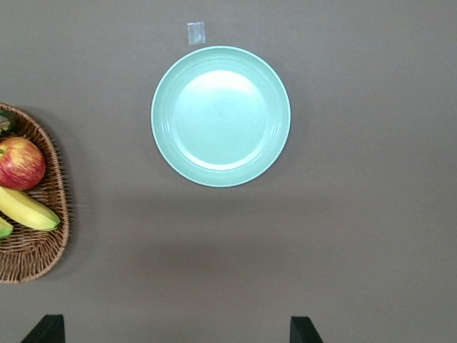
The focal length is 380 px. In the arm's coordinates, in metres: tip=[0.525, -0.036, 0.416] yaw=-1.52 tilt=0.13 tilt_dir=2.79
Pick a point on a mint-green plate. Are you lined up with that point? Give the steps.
Mint-green plate: at (219, 115)
Spot straight below the gripper: (209, 164)
Gap right in the image ≈ 0.016 m
Gap up in the image ≈ 0.071 m
Image right, in the arm's axes = (cos(yaw), sin(yaw)) = (cos(-1.52), sin(-1.52)) = (0.051, -0.999)
Image up, in the arm's axes = (-sin(yaw), cos(yaw)) = (0.999, 0.051)
Move = gap right × image right + gap up × image up = 0.016 × (0.051, -0.999) + 0.071 × (0.999, 0.051) = (0.072, -0.012) m
New position = tip + move = (0.525, -0.036) + (0.072, -0.012) = (0.597, -0.048) m
Length of the move = √(0.072² + (-0.012)²) = 0.073 m
Lined up (within 0.02 m)? 0.073 ≥ 0.02, so no
